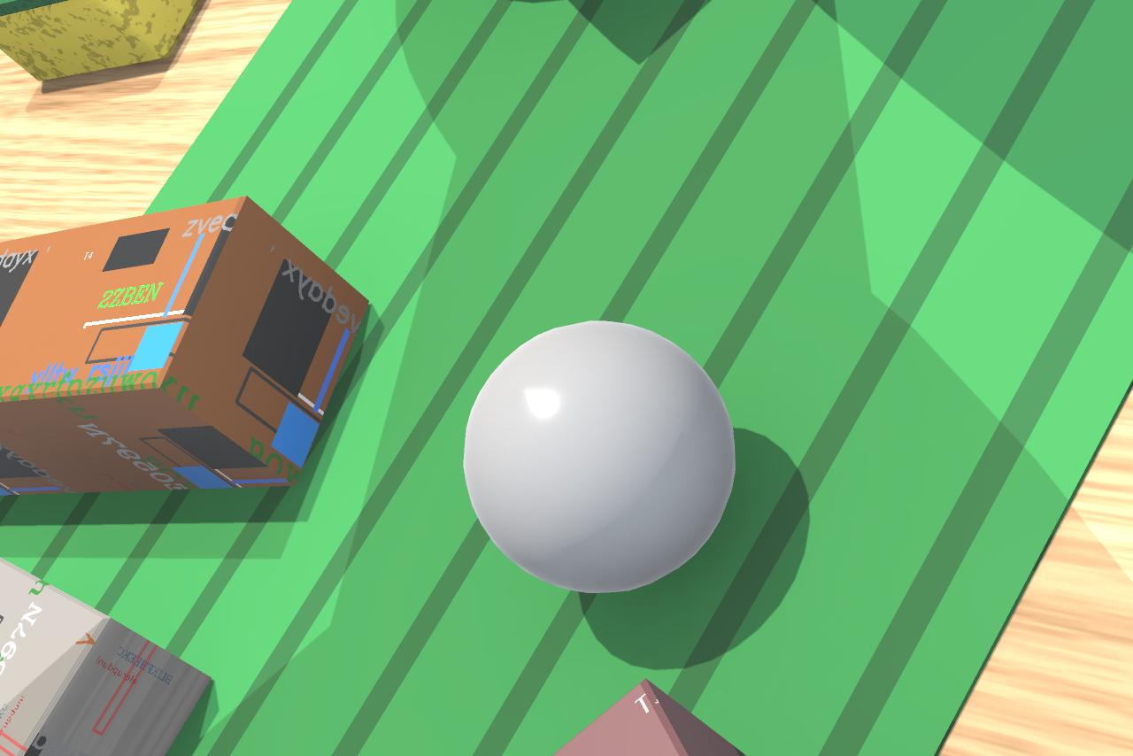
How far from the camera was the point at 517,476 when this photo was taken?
0.867ft

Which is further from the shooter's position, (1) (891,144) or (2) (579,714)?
(1) (891,144)

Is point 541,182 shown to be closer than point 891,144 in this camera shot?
No

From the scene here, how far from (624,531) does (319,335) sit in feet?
0.405

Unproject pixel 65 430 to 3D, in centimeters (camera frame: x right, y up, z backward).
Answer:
(-10.4, -1.1, -37.1)

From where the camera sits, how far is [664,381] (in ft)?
0.875

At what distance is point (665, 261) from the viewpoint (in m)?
0.331

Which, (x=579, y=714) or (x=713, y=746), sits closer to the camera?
(x=713, y=746)

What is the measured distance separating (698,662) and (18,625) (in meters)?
0.140

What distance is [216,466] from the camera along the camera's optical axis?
0.362 meters

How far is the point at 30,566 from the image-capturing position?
40.2 centimetres

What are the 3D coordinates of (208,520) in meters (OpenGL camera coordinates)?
(-0.075, -0.030, -0.371)

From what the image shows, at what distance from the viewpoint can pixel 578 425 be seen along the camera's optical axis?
0.857 ft

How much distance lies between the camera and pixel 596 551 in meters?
0.265

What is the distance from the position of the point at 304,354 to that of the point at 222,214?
33 mm

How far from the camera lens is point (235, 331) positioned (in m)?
0.349

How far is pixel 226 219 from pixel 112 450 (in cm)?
5.8

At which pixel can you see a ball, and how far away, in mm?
[599, 457], 260 mm
